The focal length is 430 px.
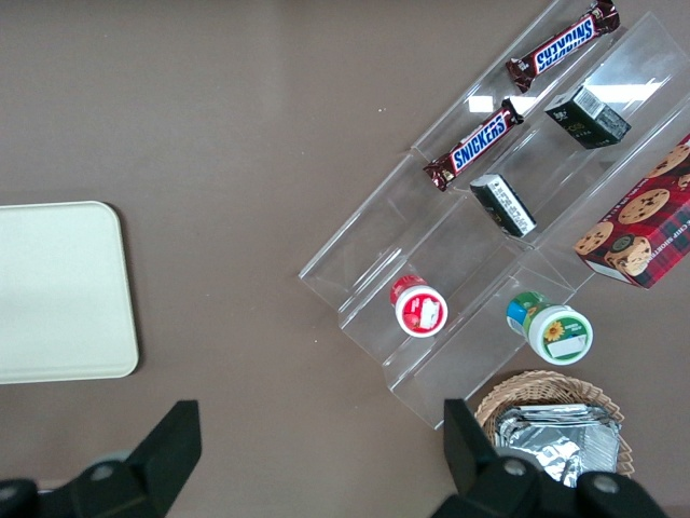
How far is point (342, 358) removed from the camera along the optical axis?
61.9 centimetres

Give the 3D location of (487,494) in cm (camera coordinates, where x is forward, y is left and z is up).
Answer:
(9.1, -2.9, -5.1)

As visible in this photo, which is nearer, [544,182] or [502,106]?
[502,106]

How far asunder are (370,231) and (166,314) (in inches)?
12.32

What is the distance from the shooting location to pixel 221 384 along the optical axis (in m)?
0.63

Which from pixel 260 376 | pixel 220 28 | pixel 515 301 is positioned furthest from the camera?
pixel 260 376

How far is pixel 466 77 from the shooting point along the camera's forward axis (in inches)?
21.97

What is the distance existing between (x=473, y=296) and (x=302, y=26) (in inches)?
16.61

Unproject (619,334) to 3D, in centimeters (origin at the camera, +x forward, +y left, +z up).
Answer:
(60.6, -37.6, -11.0)

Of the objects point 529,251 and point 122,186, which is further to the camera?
point 122,186

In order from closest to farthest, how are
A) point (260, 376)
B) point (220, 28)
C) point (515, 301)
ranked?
point (515, 301)
point (220, 28)
point (260, 376)

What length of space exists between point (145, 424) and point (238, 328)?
0.748ft

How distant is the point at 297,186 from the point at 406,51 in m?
0.23

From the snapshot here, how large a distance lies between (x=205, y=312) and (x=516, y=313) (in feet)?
1.36

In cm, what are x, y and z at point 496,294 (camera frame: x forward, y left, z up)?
(51.5, -17.4, -4.6)

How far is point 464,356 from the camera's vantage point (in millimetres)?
545

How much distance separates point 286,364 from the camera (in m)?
0.62

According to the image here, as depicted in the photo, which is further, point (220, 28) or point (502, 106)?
point (220, 28)

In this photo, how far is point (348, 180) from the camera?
0.58 meters

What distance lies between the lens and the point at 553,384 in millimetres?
597

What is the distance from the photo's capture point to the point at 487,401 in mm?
605

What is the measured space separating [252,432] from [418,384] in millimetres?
266

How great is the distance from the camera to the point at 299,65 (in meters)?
0.56
